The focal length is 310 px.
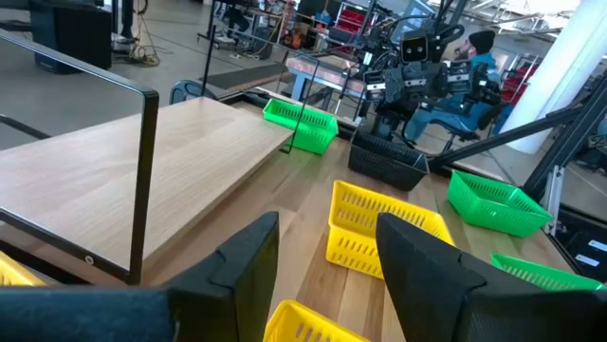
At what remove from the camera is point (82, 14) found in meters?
2.615

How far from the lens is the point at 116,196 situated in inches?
11.45

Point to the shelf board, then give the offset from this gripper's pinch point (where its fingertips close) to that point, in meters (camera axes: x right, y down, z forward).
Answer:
[180,166], offset (-0.161, -0.028, 0.258)

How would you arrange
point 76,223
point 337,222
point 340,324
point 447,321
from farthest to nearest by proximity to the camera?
point 337,222 > point 340,324 > point 76,223 > point 447,321

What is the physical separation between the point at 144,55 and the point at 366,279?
13.268 ft

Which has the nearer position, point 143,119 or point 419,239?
point 419,239

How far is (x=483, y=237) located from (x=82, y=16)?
11.181ft

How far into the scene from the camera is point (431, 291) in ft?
0.234

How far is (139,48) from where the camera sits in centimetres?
374.2

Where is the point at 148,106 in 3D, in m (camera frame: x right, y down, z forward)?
(-0.085, -0.036, 0.165)

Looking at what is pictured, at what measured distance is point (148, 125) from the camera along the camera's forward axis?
0.555 feet

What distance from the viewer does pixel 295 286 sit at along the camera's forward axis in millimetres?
315

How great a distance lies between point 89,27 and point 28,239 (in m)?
3.286

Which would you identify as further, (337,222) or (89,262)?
(337,222)

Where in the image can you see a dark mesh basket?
[389, 161]

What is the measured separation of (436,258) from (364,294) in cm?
28.5

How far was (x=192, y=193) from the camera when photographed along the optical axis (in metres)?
0.329

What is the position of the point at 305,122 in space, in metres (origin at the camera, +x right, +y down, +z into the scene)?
(0.000, -0.117, 0.690)

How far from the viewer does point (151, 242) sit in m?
0.254
